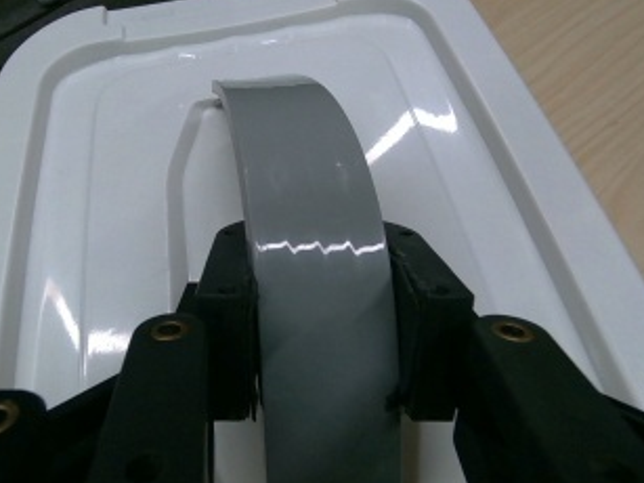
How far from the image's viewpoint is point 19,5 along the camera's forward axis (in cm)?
137.6

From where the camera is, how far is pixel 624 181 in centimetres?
29.1

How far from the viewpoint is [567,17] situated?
360mm

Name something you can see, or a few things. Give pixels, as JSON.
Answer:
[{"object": "curved grey plastic handle", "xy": [317, 301]}, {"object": "glossy white rectangular lid", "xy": [95, 196]}]

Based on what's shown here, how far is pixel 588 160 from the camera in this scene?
298 millimetres

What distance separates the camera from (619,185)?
0.29m

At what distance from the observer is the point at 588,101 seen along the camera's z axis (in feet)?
1.05

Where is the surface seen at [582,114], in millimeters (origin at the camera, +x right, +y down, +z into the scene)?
(170, -84, 315)

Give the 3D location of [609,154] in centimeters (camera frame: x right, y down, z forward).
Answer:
(17.8, -5.4, 30.0)

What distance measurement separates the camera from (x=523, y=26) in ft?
1.17

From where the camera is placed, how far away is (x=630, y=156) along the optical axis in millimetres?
300
